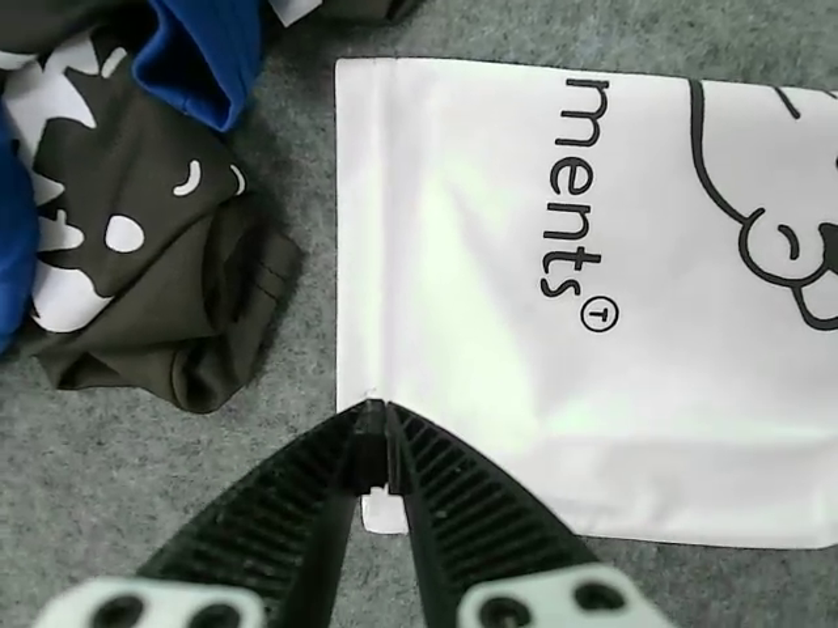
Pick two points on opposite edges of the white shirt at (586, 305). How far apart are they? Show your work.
Physical size ≈ 14.3 cm
Endpoints: (586, 72), (586, 534)
Apparent size = 534 - 72 = 462 px
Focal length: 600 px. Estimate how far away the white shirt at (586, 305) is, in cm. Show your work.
Distance from the camera = focal length * physical size / apparent size = 600 * 14.3 / 462 = 18.6 cm
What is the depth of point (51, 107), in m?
0.157
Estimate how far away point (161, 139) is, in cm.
16.1
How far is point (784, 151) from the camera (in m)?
0.179
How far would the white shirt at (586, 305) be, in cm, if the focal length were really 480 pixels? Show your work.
Distance from the camera = focal length * physical size / apparent size = 480 * 14.3 / 462 = 14.9 cm
